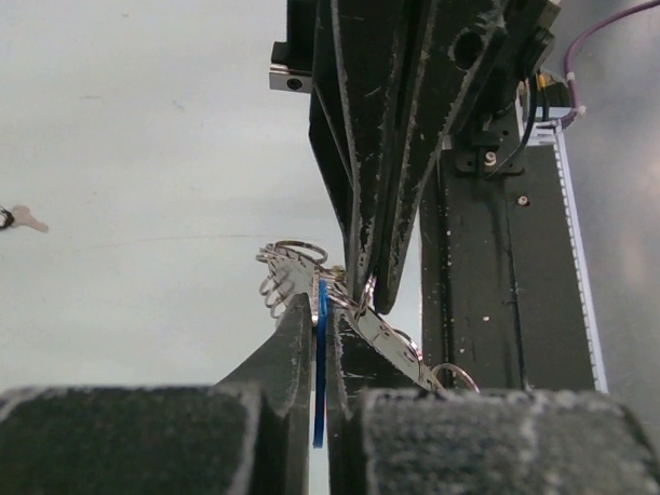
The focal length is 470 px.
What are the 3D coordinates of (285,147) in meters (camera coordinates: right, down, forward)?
(-0.049, -0.110, 0.513)

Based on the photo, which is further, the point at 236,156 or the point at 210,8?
the point at 210,8

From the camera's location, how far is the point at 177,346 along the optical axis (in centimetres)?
42.8

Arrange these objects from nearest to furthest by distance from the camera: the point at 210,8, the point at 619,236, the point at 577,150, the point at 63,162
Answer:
the point at 619,236 < the point at 577,150 < the point at 63,162 < the point at 210,8

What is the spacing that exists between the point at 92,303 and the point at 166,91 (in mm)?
267

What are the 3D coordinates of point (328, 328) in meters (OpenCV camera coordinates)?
(0.000, 0.019, 0.112)

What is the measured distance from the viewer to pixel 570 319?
0.416 meters

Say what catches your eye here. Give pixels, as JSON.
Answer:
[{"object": "blue-tagged key", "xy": [320, 365]}]

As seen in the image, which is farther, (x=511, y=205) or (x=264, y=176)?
(x=264, y=176)

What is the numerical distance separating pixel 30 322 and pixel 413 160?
0.454 metres

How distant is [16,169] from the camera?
20.48 inches

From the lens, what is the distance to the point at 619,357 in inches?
15.85

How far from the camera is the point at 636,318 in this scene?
415 millimetres

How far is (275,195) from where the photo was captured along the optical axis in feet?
1.605

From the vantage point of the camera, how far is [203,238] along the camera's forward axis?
0.473m

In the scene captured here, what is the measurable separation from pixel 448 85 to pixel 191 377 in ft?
1.209

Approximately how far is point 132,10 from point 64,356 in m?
0.459

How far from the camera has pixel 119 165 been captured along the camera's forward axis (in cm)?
51.4
